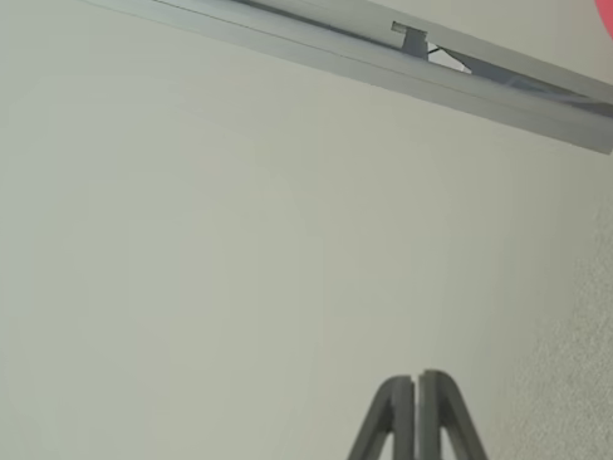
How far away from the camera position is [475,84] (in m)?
0.64

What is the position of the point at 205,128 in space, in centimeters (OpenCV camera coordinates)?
(-10.5, -10.8, 70.8)

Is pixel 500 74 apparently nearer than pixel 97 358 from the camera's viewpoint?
Yes

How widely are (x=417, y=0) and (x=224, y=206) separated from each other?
1.018ft

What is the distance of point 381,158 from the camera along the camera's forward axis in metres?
0.69

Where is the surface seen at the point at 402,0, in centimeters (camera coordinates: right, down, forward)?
(9.7, -22.7, 62.7)

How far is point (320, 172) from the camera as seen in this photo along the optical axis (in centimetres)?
71.0

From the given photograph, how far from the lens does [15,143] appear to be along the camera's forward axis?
0.74 meters

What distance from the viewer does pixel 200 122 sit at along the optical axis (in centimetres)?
70.6

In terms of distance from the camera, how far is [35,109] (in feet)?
2.36

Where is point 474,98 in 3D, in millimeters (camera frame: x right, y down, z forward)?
(178, -139, 649)

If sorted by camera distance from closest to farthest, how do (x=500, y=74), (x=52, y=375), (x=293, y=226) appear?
(x=500, y=74), (x=293, y=226), (x=52, y=375)

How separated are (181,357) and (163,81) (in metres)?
0.35

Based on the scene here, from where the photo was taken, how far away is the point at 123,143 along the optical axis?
0.73 meters

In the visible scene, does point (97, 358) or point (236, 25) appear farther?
point (97, 358)

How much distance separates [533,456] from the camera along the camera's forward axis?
0.34 m

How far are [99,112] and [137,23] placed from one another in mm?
105

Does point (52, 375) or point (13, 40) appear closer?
point (13, 40)

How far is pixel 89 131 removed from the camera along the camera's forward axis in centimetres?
72.6

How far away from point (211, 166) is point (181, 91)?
0.09 metres

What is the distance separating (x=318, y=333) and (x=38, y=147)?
0.38m

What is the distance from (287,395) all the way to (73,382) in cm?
28.4

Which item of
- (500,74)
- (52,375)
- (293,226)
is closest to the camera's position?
(500,74)
